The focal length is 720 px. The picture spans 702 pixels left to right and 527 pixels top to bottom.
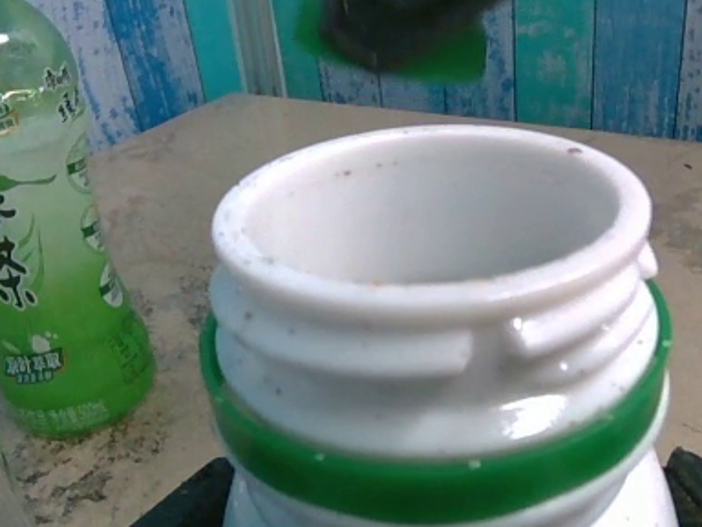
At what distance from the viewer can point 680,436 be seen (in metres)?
0.29

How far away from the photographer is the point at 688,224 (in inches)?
17.95

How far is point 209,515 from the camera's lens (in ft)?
0.28

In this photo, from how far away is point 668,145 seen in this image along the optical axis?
0.58m

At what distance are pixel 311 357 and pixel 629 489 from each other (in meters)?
0.04

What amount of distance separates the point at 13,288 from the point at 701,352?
1.031 ft

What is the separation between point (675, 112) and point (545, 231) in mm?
639

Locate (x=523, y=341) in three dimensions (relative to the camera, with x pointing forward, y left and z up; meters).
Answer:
(0.057, -0.014, -0.006)

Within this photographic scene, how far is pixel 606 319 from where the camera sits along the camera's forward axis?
0.06 metres

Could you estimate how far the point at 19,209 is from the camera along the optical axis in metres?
0.29

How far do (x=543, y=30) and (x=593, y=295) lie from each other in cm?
67.1

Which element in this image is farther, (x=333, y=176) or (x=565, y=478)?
(x=333, y=176)

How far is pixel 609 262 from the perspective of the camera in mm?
59

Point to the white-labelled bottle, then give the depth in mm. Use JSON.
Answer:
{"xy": [437, 429], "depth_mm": 59}

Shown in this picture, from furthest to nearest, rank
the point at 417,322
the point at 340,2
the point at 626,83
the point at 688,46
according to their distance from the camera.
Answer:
the point at 626,83 > the point at 688,46 > the point at 340,2 > the point at 417,322

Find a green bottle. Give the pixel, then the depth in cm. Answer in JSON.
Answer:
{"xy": [6, 191], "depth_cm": 28.5}

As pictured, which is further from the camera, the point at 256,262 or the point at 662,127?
the point at 662,127

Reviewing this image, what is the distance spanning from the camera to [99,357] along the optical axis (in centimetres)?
33.0

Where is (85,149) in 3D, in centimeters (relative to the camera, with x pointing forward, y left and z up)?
(30.9, 10.8, 4.7)
